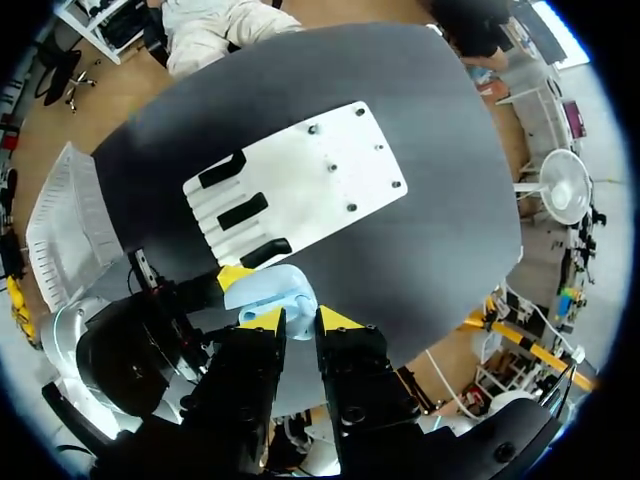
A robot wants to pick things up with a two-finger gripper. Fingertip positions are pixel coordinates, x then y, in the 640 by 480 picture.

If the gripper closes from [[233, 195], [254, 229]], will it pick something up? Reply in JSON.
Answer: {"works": true}

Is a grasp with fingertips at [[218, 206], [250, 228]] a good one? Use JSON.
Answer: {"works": true}

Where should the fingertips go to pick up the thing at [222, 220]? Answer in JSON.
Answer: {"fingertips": [[237, 197], [252, 226]]}

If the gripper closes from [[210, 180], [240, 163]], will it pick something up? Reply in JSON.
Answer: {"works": false, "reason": "too_narrow"}

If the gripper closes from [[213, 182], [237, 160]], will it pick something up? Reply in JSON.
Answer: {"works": false, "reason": "too_narrow"}

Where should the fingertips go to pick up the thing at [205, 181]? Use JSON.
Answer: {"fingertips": [[219, 158], [232, 185]]}

